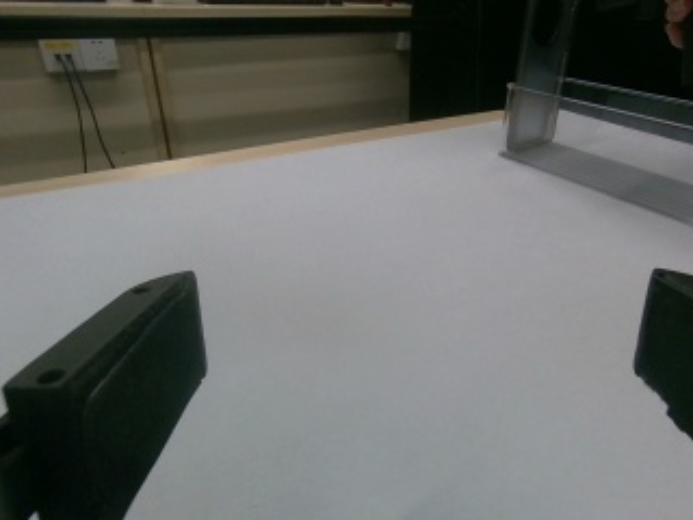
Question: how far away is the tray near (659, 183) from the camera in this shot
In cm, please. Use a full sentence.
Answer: The depth of the tray near (659, 183) is 37 centimeters.

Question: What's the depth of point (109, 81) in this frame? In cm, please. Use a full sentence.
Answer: In this image, the depth of point (109, 81) is roughly 133 centimeters.

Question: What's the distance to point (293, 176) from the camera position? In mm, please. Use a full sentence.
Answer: The depth of point (293, 176) is 429 millimeters.

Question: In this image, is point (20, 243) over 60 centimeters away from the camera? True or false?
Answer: False

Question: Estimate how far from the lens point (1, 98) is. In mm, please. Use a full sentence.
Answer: From where the picture was taken, point (1, 98) is about 1213 millimeters away.

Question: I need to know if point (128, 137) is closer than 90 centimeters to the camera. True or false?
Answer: False

